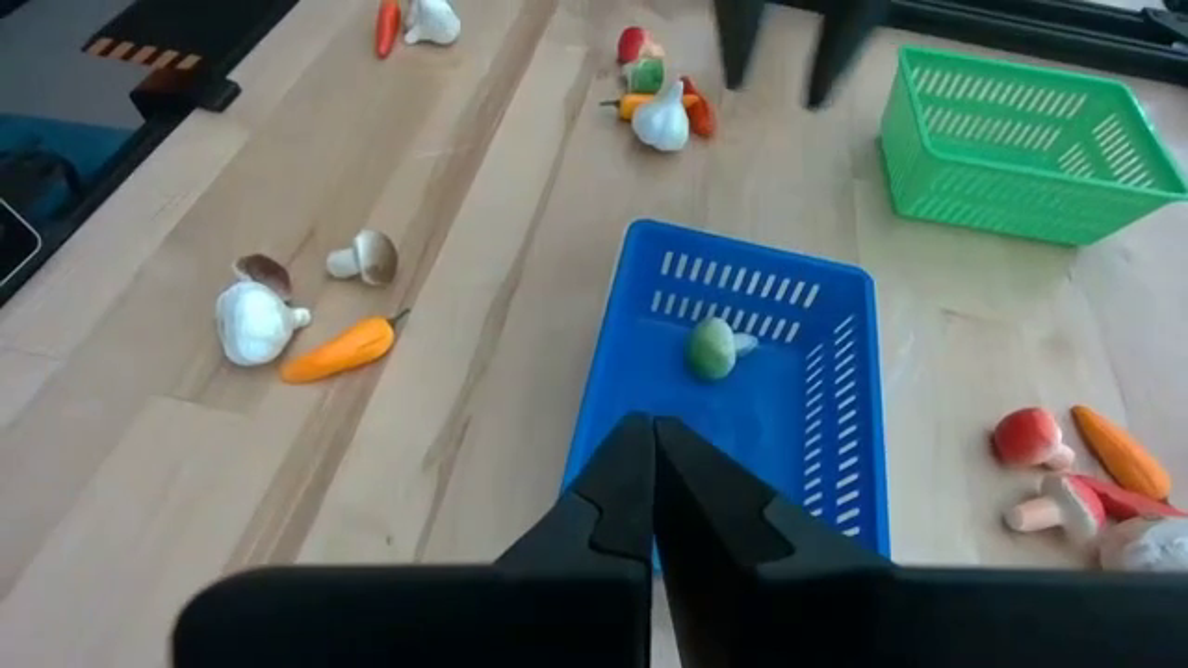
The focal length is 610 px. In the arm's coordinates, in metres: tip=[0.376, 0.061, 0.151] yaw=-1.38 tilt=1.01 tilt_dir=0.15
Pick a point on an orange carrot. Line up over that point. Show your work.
Orange carrot: at (1136, 470)
Going straight down, the gripper lands at: (597, 628)
Error right in the picture ≈ 0.254 m
Error up in the picture ≈ 0.071 m
Picture right, in the arm's axes = (cos(yaw), sin(yaw)) = (cos(-1.38), sin(-1.38)) = (0.190, -0.982)
Picture up, in the arm's axes = (-sin(yaw), cos(yaw)) = (0.982, 0.190)
Move = error right × picture right + error up × picture up = 0.254 × (0.190, -0.982) + 0.071 × (0.982, 0.190) = (0.118, -0.236) m
Target = tip + move = (0.376, 0.061) + (0.118, -0.236) = (0.494, -0.175) m
Distance to move = √(0.118² + (-0.236)²) = 0.264 m
Lined up already (within 0.02 m)? 0.264 ≥ 0.02, so no
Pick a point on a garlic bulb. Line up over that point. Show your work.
Garlic bulb: at (661, 119)
Going straight down, the gripper lands at: (597, 628)
Error right in the picture ≈ 0.037 m
Error up in the picture ≈ 0.284 m
Picture right, in the arm's axes = (cos(yaw), sin(yaw)) = (cos(-1.38), sin(-1.38)) = (0.190, -0.982)
Picture up, in the arm's axes = (-sin(yaw), cos(yaw)) = (0.982, 0.190)
Move = error right × picture right + error up × picture up = 0.037 × (0.190, -0.982) + 0.284 × (0.982, 0.190) = (0.286, 0.018) m
Target = tip + move = (0.376, 0.061) + (0.286, 0.018) = (0.662, 0.079) m
Distance to move = √(0.286² + 0.018²) = 0.287 m
Lined up already (within 0.02 m)? 0.287 ≥ 0.02, so no
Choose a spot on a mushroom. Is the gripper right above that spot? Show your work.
Mushroom: at (368, 260)
Going straight down, the gripper lands at: (597, 628)
Error right in the picture ≈ -0.115 m
Error up in the picture ≈ 0.157 m
Picture right, in the arm's axes = (cos(yaw), sin(yaw)) = (cos(-1.38), sin(-1.38)) = (0.190, -0.982)
Picture up, in the arm's axes = (-sin(yaw), cos(yaw)) = (0.982, 0.190)
Move = error right × picture right + error up × picture up = -0.115 × (0.190, -0.982) + 0.157 × (0.982, 0.190) = (0.132, 0.143) m
Target = tip + move = (0.376, 0.061) + (0.132, 0.143) = (0.508, 0.204) m
Distance to move = √(0.132² + 0.143²) = 0.195 m
Lined up (within 0.02 m)? 0.195 ≥ 0.02, so no
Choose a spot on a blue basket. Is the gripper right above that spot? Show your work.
Blue basket: at (789, 414)
Going straight down, the gripper lands at: (597, 628)
Error right in the picture ≈ 0.092 m
Error up in the picture ≈ 0.094 m
Picture right, in the arm's axes = (cos(yaw), sin(yaw)) = (cos(-1.38), sin(-1.38)) = (0.190, -0.982)
Picture up, in the arm's axes = (-sin(yaw), cos(yaw)) = (0.982, 0.190)
Move = error right × picture right + error up × picture up = 0.092 × (0.190, -0.982) + 0.094 × (0.982, 0.190) = (0.110, -0.072) m
Target = tip + move = (0.376, 0.061) + (0.110, -0.072) = (0.486, -0.011) m
Distance to move = √(0.110² + (-0.072)²) = 0.131 m
Lined up (within 0.02 m)? 0.131 ≥ 0.02, so no
